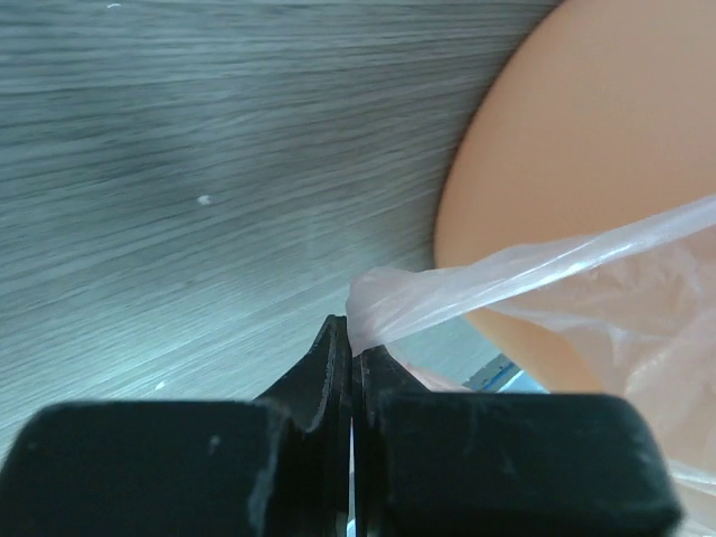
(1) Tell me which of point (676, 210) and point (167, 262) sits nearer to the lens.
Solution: Point (167, 262) is nearer.
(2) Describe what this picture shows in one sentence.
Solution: A dark two-jaw gripper holds a bit of thin translucent plastic film next to a rounded orange container on a grey wood-look surface.
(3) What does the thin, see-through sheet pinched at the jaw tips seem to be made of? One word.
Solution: Plastic
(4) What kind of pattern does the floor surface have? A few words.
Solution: Streaky grey wood grain
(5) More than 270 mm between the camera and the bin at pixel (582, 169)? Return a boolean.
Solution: False
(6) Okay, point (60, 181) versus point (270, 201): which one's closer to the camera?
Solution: Closer: point (60, 181)
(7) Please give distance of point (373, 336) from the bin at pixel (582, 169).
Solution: Looks like 112 mm.
